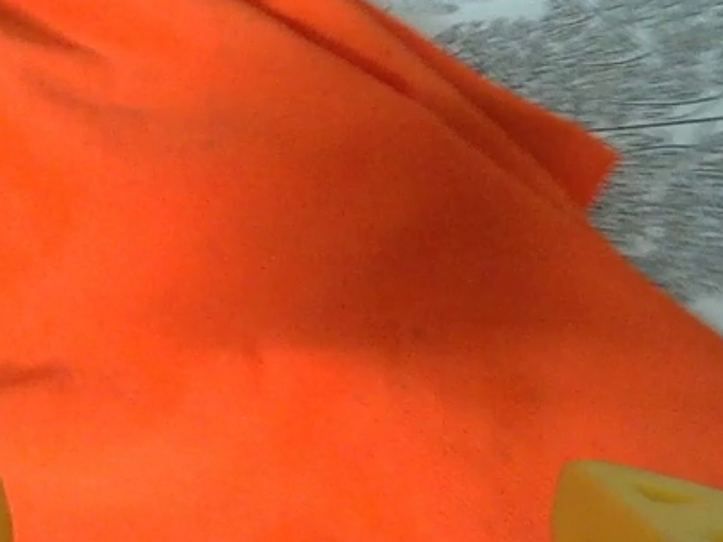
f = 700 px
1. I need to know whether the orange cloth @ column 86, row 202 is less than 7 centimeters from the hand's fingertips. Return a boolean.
false
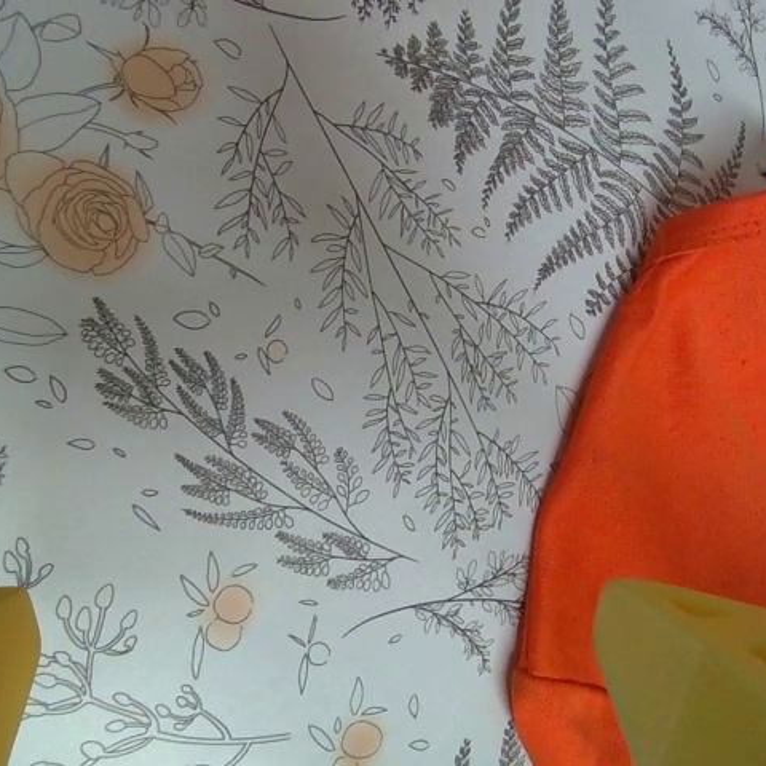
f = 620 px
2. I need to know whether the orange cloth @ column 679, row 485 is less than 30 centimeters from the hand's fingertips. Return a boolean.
true
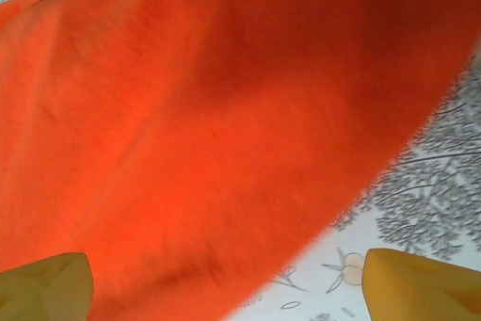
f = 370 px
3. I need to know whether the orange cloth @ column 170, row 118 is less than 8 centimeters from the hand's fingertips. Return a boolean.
false
